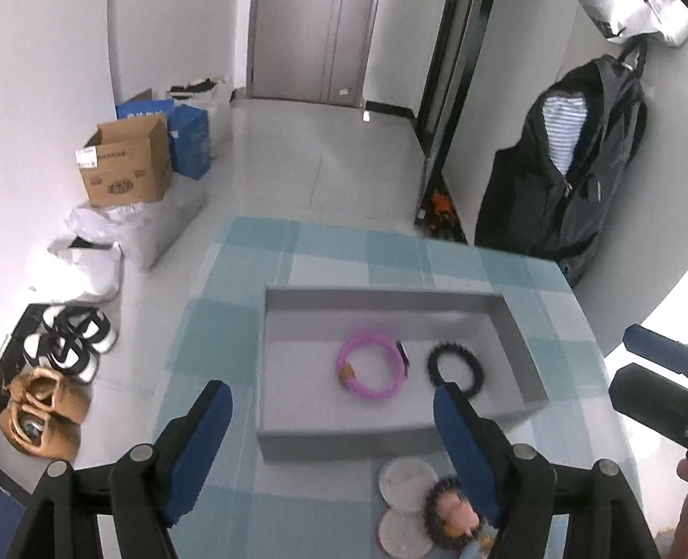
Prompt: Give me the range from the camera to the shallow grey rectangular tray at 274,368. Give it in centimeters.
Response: Roughly 22.2 cm.

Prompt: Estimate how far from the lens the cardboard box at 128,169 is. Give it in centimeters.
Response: Roughly 72.4 cm from the viewpoint.

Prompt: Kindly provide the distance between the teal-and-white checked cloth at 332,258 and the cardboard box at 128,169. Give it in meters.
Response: Around 0.776 m.

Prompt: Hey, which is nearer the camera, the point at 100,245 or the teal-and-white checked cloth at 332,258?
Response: The nearer one is the teal-and-white checked cloth at 332,258.

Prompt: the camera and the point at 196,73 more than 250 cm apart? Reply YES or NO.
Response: NO

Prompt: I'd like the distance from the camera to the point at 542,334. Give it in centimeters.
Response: Depth: 29.1 cm.

